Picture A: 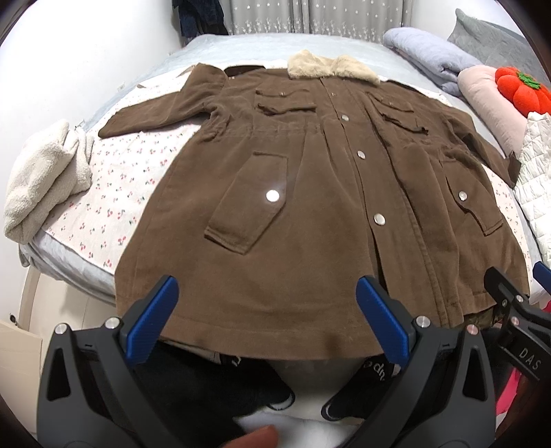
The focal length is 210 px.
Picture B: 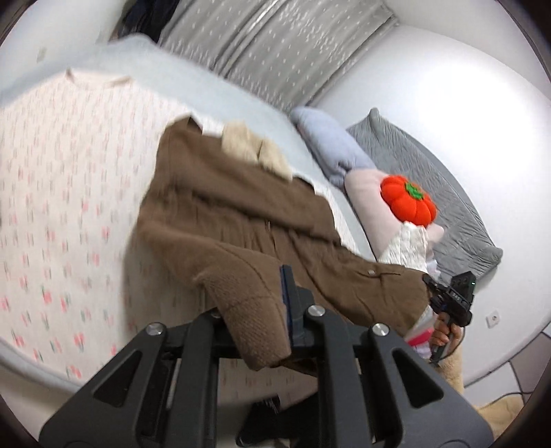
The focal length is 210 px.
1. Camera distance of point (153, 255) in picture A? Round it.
21 centimeters
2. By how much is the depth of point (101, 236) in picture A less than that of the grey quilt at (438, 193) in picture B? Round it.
97 centimeters
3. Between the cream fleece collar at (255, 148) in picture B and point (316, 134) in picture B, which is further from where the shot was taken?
point (316, 134) in picture B
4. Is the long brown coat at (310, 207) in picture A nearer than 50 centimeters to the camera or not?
yes
